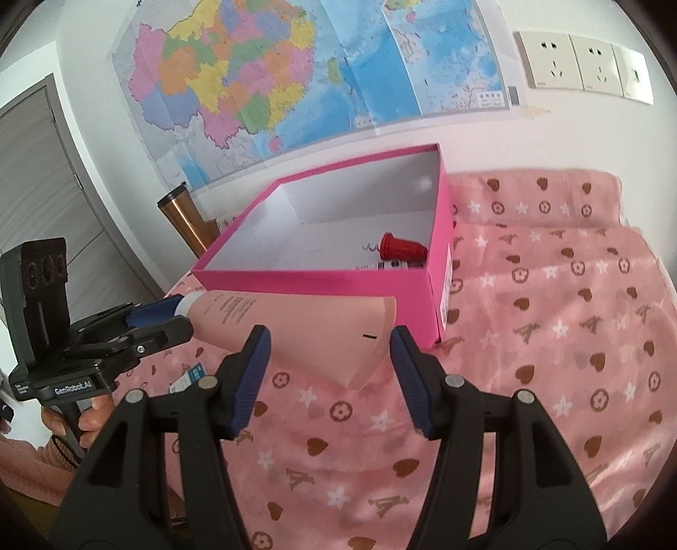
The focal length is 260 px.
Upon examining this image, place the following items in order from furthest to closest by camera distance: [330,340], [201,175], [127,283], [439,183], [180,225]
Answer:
[127,283]
[201,175]
[180,225]
[439,183]
[330,340]

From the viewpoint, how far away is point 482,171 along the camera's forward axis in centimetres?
32.0

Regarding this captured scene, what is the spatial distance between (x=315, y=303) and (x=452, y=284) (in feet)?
0.625

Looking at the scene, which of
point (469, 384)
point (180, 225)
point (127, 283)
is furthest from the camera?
point (127, 283)

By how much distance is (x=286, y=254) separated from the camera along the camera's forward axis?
447mm

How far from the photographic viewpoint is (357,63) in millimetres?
290

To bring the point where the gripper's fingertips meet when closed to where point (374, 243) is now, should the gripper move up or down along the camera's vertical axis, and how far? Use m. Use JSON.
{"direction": "up", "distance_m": 0.067}

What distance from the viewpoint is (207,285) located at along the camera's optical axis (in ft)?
1.019

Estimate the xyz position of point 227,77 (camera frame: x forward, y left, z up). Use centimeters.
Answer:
(37.7, 19.4, 36.1)

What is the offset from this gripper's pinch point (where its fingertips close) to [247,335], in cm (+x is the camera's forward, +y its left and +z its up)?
(1.2, 4.8, -0.4)

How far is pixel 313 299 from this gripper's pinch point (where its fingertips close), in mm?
23

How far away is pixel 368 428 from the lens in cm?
18.2

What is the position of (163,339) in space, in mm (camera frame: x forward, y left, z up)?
(137, 105, -47)

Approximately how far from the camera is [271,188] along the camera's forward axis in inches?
17.29

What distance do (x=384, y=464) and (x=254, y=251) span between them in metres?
0.349

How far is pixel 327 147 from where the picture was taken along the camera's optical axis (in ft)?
1.358

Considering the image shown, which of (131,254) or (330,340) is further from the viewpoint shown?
(131,254)

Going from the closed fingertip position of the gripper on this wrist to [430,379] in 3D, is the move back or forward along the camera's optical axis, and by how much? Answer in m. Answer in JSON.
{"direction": "back", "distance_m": 0.054}

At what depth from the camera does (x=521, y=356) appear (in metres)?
0.166

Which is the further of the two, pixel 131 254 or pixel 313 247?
pixel 131 254

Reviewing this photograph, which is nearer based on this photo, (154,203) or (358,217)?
(358,217)

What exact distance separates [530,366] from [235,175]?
62.4 cm

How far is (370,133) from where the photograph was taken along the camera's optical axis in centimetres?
36.4

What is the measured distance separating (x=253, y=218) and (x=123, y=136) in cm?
79.7

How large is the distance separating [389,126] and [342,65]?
120mm

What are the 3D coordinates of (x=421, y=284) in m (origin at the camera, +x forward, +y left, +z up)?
(0.163, -0.061, -0.012)

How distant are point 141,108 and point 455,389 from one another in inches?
35.57
